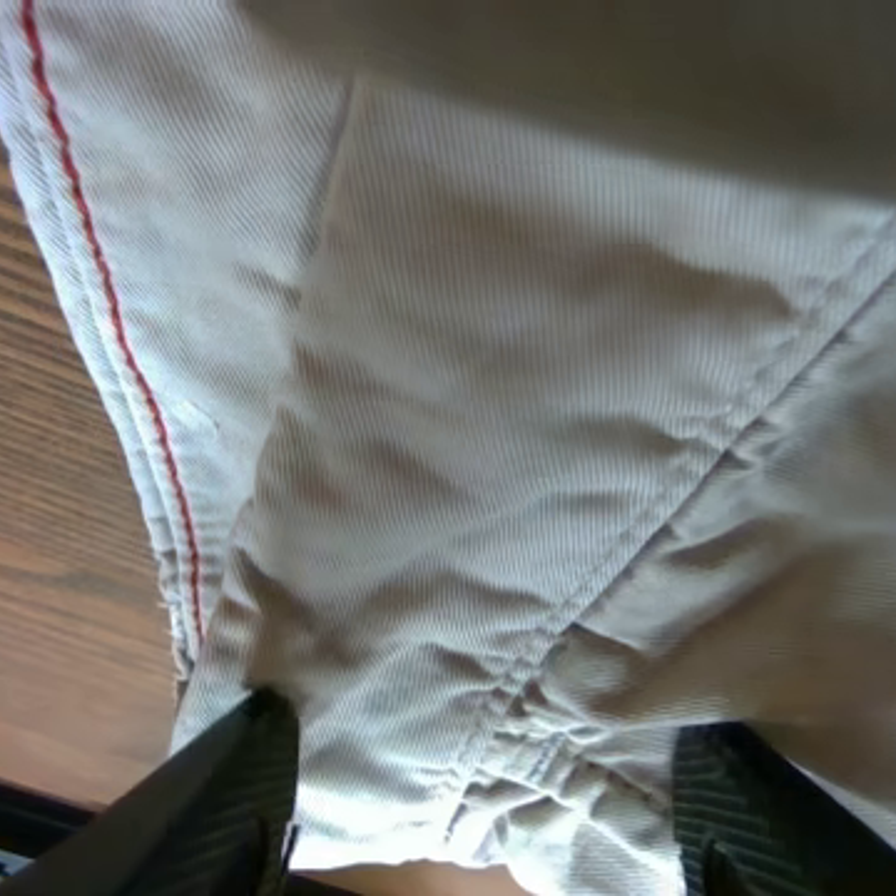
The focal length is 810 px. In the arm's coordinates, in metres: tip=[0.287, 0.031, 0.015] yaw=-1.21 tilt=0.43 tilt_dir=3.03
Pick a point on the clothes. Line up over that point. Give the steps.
Clothes: pixel (693, 374)
Spot straight below the gripper: (495, 689)
Gap right in the picture ~ 0.015 m
Gap up in the picture ~ 0.046 m
Picture right, in the arm's axes = (cos(yaw), sin(yaw)) = (cos(-1.21), sin(-1.21)) = (0.353, -0.936)
Picture up, in the arm's axes = (-sin(yaw), cos(yaw)) = (0.936, 0.353)
Move = gap right * picture right + gap up * picture up = 0.015 * (0.353, -0.936) + 0.046 * (0.936, 0.353) = (0.048, 0.002) m
New position = tip + move = (0.287, 0.031) + (0.048, 0.002) = (0.335, 0.033) m
Distance to move = sqrt(0.048**2 + 0.002**2) = 0.048 m
Lined up already (within 0.02 m)? 0.048 >= 0.02, so no
